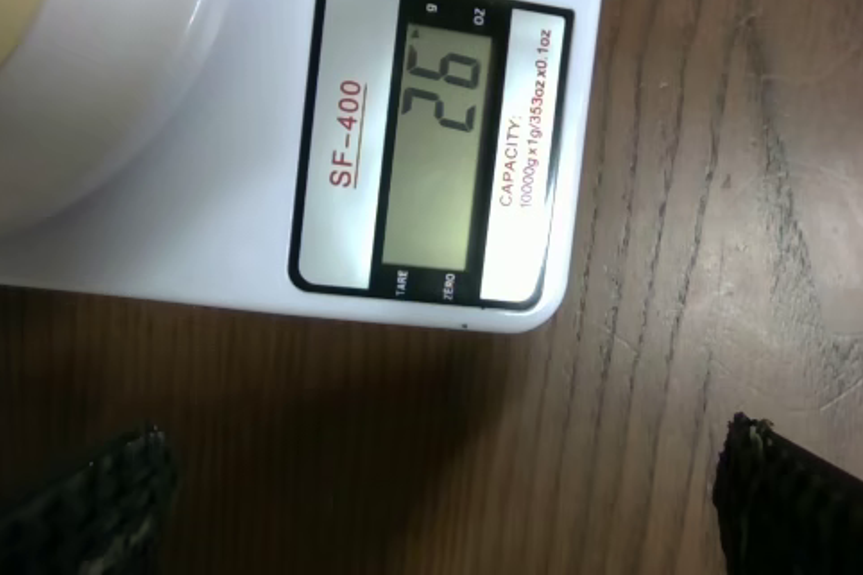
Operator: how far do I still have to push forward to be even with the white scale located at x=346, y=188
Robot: about 4.7 cm
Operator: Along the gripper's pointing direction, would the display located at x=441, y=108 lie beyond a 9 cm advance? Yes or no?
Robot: no
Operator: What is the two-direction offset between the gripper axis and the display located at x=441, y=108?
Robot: left by 0.2 cm; up by 4.5 cm
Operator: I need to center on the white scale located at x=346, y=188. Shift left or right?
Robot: left
